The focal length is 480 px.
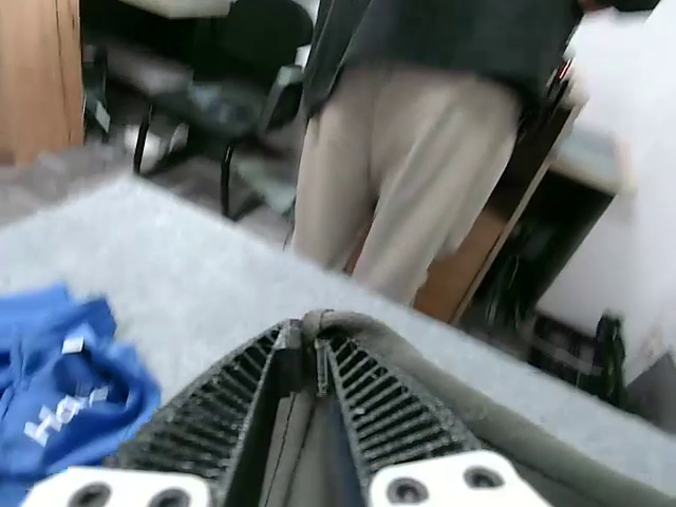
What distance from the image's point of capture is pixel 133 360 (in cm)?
47.7

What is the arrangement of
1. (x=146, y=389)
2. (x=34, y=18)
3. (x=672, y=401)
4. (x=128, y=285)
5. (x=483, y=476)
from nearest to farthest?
(x=483, y=476) → (x=146, y=389) → (x=128, y=285) → (x=672, y=401) → (x=34, y=18)

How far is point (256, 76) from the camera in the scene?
1.993m

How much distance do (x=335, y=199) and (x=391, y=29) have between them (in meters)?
0.297

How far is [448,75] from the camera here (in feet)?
2.206

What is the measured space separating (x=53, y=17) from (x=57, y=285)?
166.5cm

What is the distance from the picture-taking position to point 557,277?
162.0 centimetres

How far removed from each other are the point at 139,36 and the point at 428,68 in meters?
1.919

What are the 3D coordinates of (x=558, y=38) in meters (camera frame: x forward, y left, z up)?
(0.647, -0.311, 0.281)

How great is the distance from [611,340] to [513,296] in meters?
0.307

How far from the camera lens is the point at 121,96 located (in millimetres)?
2440

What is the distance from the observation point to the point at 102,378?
44.5 centimetres

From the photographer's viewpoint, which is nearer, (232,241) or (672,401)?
(232,241)

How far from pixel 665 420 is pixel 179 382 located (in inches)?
45.55

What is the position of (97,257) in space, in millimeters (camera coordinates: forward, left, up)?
(627, 297, -12)

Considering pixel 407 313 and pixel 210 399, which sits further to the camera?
pixel 407 313

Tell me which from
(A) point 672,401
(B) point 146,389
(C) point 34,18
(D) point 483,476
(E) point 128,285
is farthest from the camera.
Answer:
(C) point 34,18

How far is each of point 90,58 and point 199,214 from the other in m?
1.871

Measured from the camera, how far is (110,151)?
2.166 metres

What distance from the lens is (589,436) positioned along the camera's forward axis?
1.707 ft

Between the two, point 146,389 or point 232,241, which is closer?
point 146,389

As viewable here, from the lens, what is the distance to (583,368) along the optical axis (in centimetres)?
154.6

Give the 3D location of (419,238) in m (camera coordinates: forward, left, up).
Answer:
(0.812, -0.158, 0.017)
